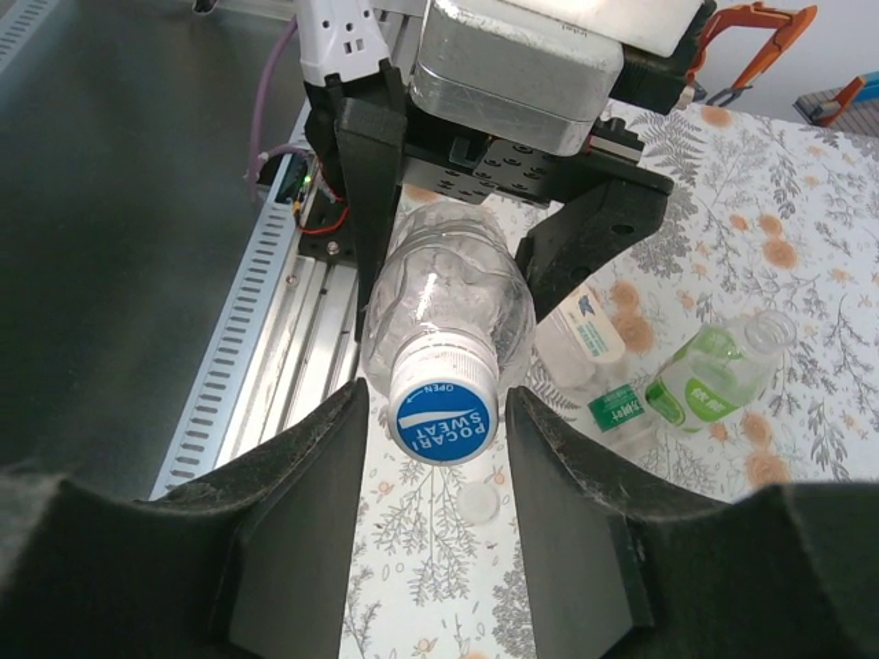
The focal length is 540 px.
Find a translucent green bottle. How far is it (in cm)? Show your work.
Location: (714, 378)
Opposite edges: (692, 336), (755, 399)
Apparent size = √((755 − 692)² + (399 − 336)²) = 89 px
Actual size ≈ 6.3 cm
Distance from the camera = focal length × actual size ÷ apparent size = 540 × 6.3 ÷ 89 = 38.2 cm
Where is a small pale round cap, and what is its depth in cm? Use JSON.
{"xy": [477, 504], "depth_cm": 44.2}
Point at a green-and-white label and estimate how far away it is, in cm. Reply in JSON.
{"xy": [617, 408], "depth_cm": 44.7}
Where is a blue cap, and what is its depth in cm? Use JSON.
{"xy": [442, 409], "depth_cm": 13.9}
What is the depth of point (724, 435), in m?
0.49
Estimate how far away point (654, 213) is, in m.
0.17
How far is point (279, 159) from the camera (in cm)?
59.3
